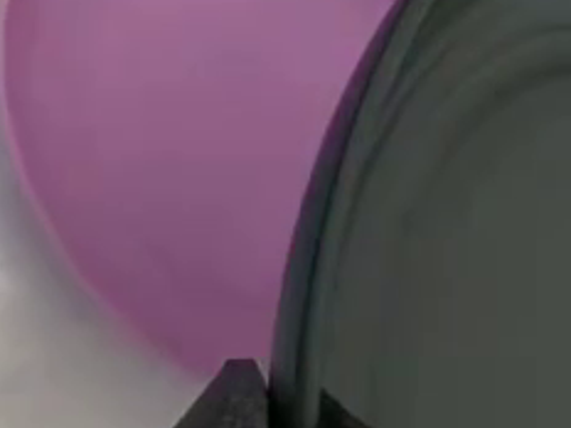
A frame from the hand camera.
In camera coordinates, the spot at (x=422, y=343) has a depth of 134 mm.
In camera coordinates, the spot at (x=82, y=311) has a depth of 220 mm.
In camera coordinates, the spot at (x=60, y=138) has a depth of 218 mm.
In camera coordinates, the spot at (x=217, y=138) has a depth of 254 mm.
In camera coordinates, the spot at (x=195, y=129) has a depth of 250 mm.
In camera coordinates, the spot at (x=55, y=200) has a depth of 206 mm.
